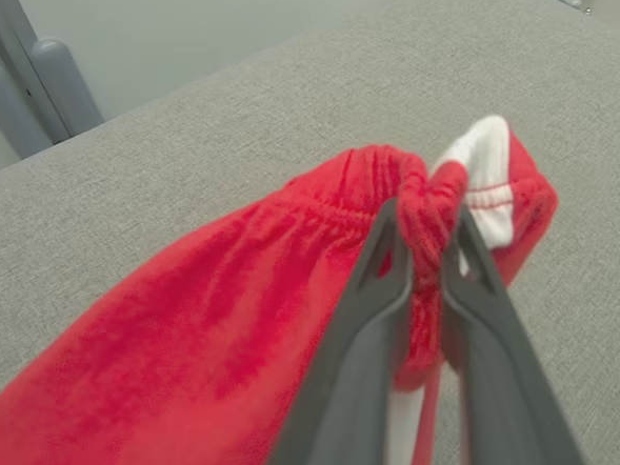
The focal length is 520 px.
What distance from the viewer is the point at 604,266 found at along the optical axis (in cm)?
29.0

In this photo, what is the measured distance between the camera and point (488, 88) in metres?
0.390

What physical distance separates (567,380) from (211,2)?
69.5 centimetres

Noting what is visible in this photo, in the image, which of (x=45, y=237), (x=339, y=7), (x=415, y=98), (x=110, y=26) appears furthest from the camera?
(x=339, y=7)

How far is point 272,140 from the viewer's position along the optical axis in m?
0.360

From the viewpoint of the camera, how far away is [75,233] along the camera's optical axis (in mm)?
323

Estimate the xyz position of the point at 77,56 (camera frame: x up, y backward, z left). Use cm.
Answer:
(22.5, -69.5, 29.1)

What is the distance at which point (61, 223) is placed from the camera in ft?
1.077

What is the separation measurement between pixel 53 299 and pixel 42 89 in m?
0.495

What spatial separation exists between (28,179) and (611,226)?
37.5 centimetres

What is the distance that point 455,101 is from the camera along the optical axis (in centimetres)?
38.0

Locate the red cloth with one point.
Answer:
(156, 376)

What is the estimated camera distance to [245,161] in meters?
0.349

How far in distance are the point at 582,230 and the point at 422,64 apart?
0.193 metres

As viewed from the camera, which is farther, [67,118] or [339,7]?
[339,7]

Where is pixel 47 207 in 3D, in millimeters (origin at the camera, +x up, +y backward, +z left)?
(16, -338, 154)

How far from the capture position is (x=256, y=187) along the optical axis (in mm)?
333
